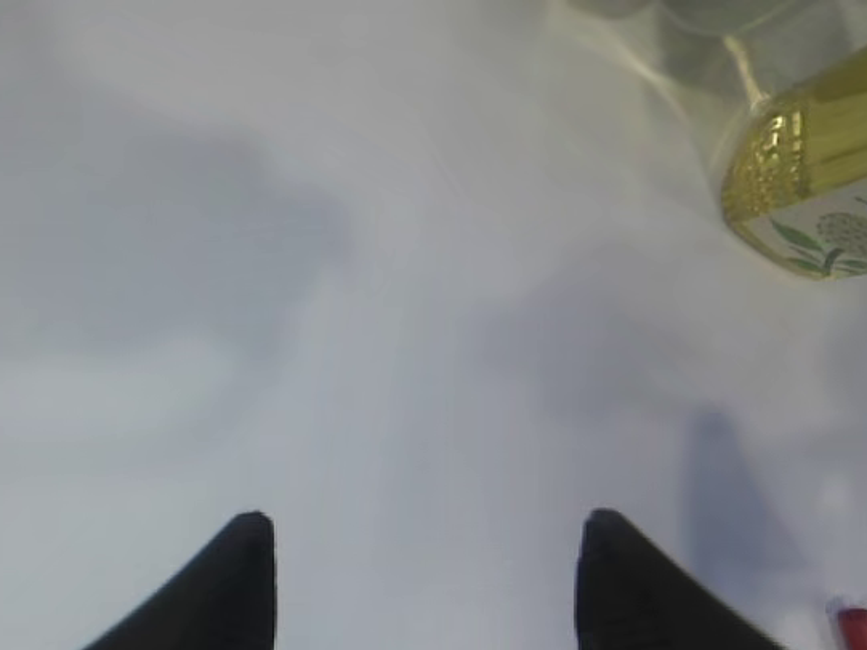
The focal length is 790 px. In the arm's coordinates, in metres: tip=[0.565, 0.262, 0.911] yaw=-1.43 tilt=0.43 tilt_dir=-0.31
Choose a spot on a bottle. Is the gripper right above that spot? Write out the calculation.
Bottle: pixel (800, 95)
Spot straight below the gripper: (340, 460)
Offset right in the image ≈ 0.149 m
Offset up in the image ≈ 0.121 m
Image right, in the arm's axes = (cos(yaw), sin(yaw)) = (cos(-1.43), sin(-1.43)) = (0.140, -0.990)
Image up, in the arm's axes = (-sin(yaw), cos(yaw)) = (0.990, 0.140)
Move = offset right × image right + offset up × image up = 0.149 × (0.140, -0.990) + 0.121 × (0.990, 0.140) = (0.141, -0.131) m
Goal = tip + move = (0.565, 0.262) + (0.141, -0.131) = (0.706, 0.131) m
Distance to move = √(0.141² + (-0.131)²) = 0.192 m
Lined up (within 0.02 m)? 0.192 ≥ 0.02, so no
